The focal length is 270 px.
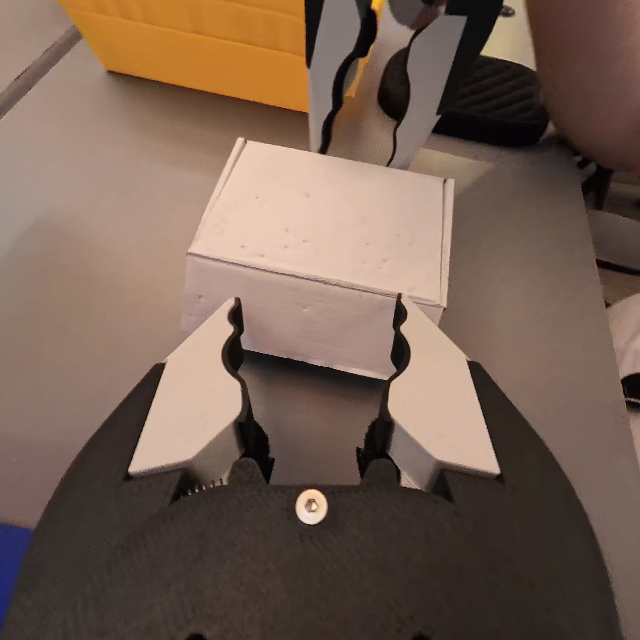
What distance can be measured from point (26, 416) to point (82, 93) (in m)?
0.328

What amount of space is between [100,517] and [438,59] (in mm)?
233

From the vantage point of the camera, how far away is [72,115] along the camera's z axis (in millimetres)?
271

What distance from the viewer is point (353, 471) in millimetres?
168

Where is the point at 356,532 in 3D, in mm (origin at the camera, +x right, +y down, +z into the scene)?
(6, 37, 47)

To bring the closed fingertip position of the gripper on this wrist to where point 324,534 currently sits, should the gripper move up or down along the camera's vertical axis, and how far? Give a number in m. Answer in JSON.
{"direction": "down", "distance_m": 0.052}

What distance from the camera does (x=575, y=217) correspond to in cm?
25.6

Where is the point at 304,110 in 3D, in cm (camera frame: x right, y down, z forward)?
(-1.7, -22.4, 28.7)

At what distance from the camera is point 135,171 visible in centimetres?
24.9

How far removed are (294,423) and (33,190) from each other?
0.990 feet

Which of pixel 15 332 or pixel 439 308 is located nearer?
pixel 439 308

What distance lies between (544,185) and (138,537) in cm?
38.1

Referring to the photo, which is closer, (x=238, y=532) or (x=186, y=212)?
(x=238, y=532)

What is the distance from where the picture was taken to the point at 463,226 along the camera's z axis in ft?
0.806

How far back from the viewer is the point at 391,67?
0.987ft

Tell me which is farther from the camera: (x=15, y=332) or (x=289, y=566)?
(x=15, y=332)

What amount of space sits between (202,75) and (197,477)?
37.3 cm

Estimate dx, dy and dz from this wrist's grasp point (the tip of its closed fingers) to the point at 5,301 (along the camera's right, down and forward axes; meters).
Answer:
(-0.230, 0.001, 0.044)

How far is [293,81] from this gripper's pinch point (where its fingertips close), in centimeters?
24.7

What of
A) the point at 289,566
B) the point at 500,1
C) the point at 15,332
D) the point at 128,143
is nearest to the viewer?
the point at 289,566

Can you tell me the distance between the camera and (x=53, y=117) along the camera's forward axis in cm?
26.9

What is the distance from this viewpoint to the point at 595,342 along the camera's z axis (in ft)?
0.685

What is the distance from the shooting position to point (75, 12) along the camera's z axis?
0.830ft

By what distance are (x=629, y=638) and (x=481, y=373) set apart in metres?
0.203

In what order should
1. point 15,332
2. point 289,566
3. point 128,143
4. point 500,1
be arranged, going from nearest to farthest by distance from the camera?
point 289,566 < point 500,1 < point 15,332 < point 128,143

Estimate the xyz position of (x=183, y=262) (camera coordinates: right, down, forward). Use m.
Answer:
(-0.110, -0.046, 0.217)

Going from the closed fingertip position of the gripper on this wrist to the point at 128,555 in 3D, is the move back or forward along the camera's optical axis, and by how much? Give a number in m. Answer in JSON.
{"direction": "back", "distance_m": 0.108}
